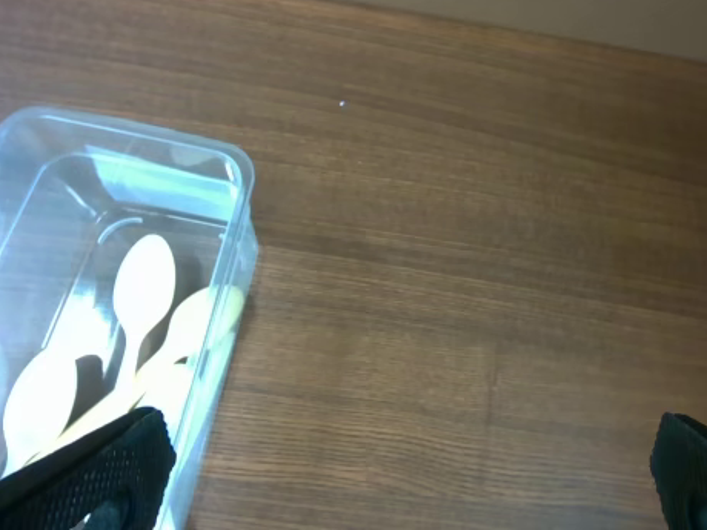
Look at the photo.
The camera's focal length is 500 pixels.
Is the container at x=109, y=182 located at the right of the gripper, in this picture? Return a boolean.
false

Quick one: fingertip distance to the white spoon at x=146, y=271? Don't use digits.
two hundred seventy-eight millimetres

how much further does the gripper need to advance to be level with the container at x=109, y=182
Don't use digits.
two hundred thirty-two millimetres

